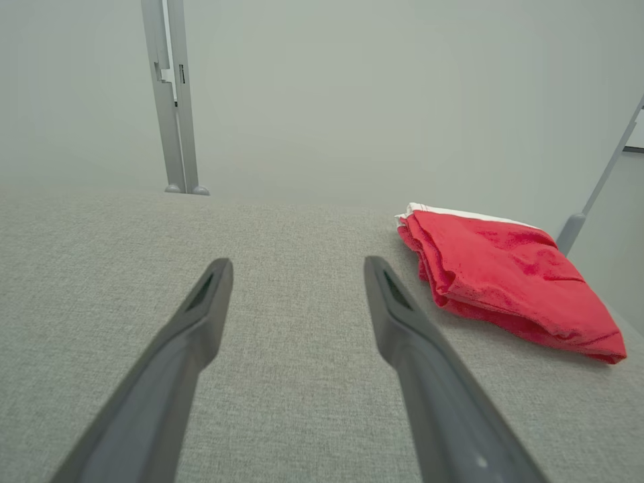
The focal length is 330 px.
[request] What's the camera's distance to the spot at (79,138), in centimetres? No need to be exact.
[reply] 70 centimetres.
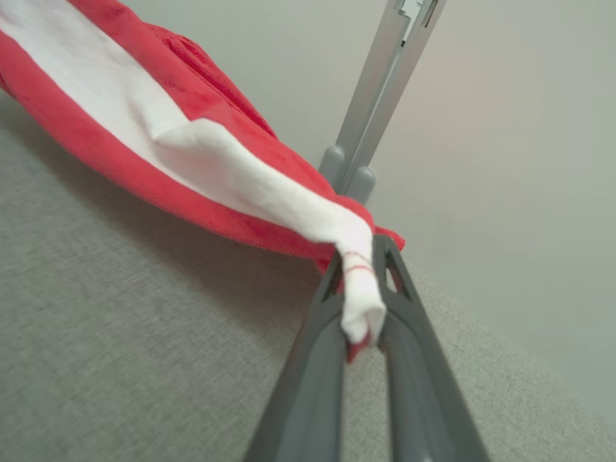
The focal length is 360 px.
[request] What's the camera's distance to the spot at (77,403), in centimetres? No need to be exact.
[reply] 14 centimetres.
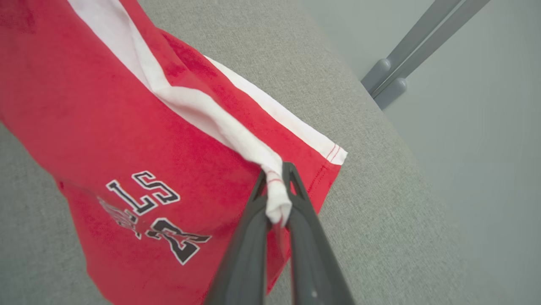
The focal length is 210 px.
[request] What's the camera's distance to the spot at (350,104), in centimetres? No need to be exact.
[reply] 27 centimetres.
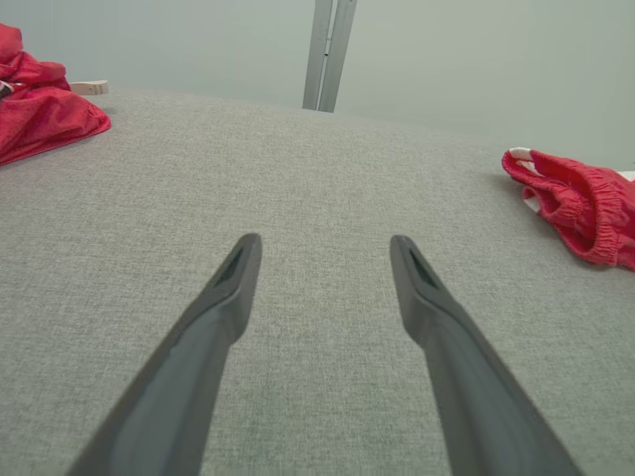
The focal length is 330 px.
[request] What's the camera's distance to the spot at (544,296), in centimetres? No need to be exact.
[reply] 22 centimetres.
